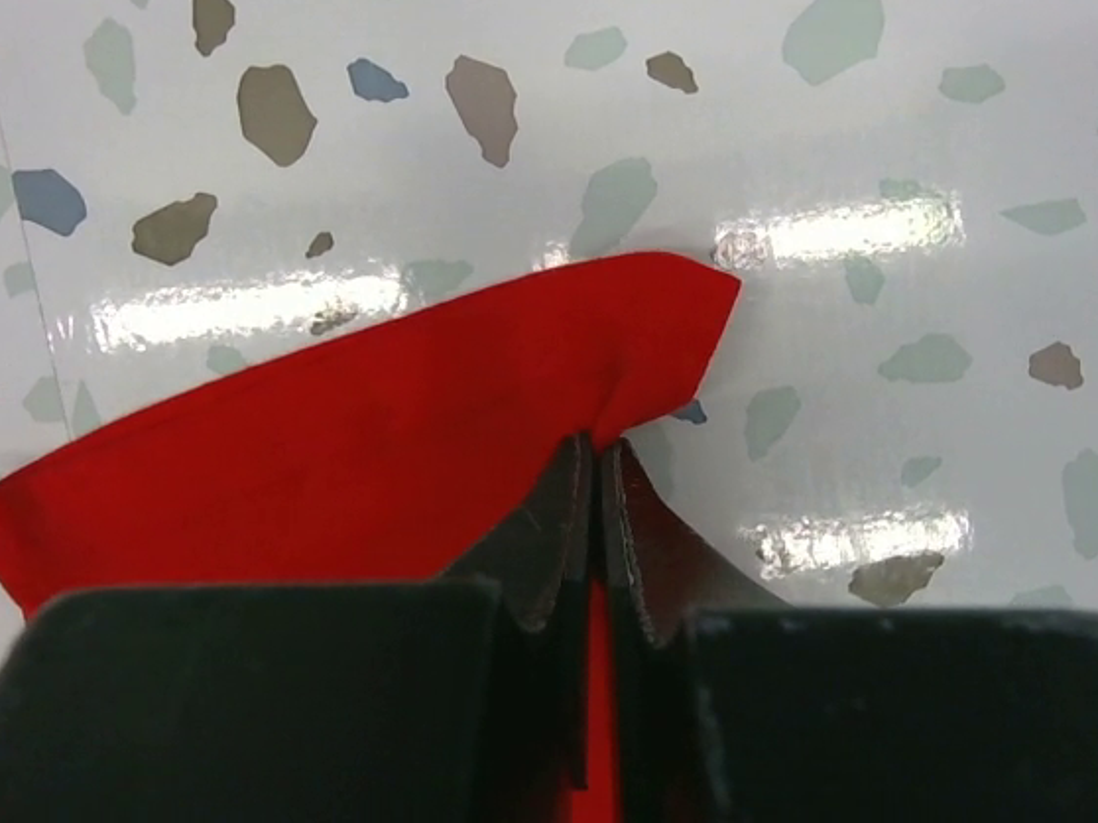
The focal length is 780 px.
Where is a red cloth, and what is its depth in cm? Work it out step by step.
Pixel: (359, 457)
Opposite edges: (2, 584), (715, 346)
Apparent span = √((715 − 2)² + (584 − 346)²) = 752 px
Actual span ≈ 15.6 cm
Distance = focal length × actual span / apparent span = 780 × 15.6 / 752 = 16.2 cm
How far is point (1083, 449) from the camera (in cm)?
15.2
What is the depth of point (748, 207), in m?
0.15
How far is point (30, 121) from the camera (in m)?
0.15
